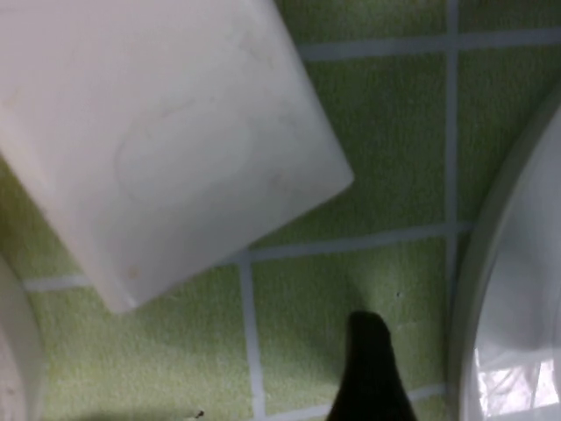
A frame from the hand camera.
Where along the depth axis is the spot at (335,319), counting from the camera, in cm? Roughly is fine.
13 centimeters
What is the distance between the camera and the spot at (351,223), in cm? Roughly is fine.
12 centimeters
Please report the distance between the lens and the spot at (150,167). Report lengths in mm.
89 millimeters
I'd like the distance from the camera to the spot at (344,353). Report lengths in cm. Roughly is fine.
13 centimeters
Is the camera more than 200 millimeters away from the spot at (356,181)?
no
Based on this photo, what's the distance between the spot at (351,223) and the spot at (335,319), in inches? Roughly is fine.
1 inch
